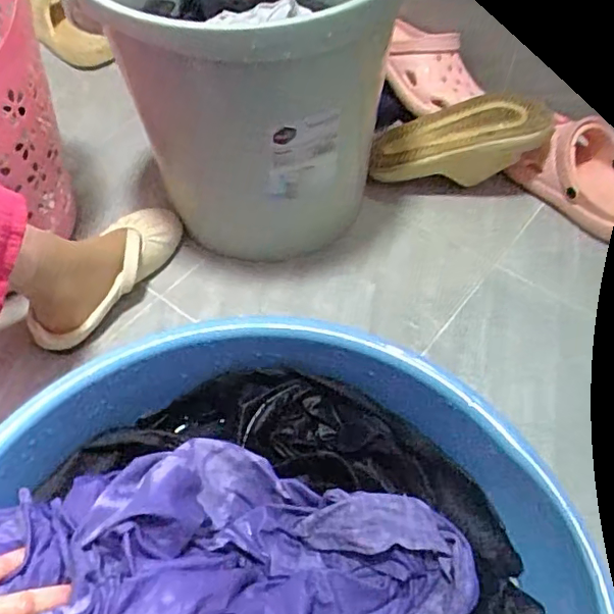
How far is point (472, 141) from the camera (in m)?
0.831
